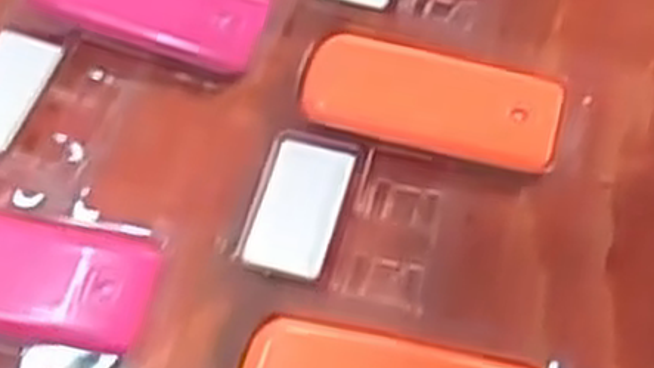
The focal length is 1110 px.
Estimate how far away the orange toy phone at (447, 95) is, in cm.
45.8
